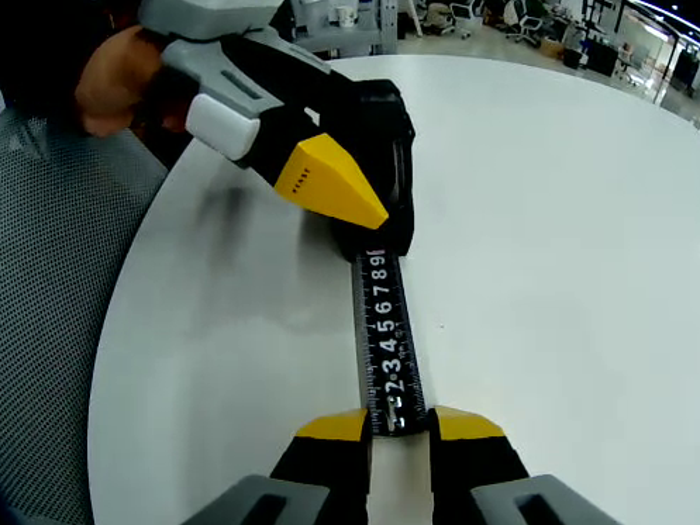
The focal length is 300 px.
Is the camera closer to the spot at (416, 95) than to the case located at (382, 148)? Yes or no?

No

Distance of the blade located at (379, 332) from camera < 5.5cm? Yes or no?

No

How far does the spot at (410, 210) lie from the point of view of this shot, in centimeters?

About 15cm

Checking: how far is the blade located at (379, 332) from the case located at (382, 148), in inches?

About 3in

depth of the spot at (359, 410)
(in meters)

About 0.10m

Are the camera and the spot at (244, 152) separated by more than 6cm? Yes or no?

Yes

